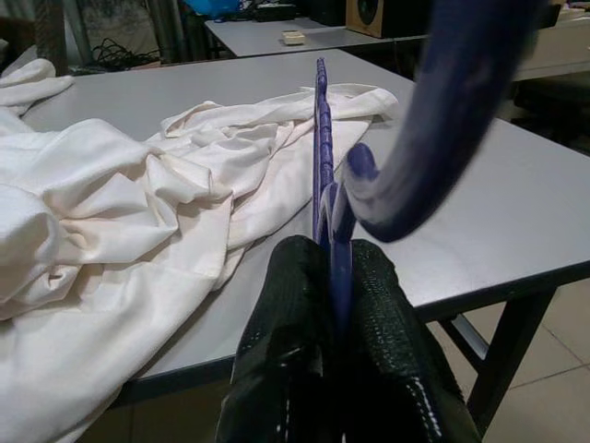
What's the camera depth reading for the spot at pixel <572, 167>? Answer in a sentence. Seen from the camera, the spot at pixel <572, 167> lies at a depth of 0.327 m.
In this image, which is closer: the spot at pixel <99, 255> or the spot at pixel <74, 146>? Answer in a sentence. Of the spot at pixel <74, 146> and the spot at pixel <99, 255>, the one nearer the lens is the spot at pixel <99, 255>.
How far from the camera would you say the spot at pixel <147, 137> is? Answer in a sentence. The depth at the spot at pixel <147, 137> is 0.413 m.
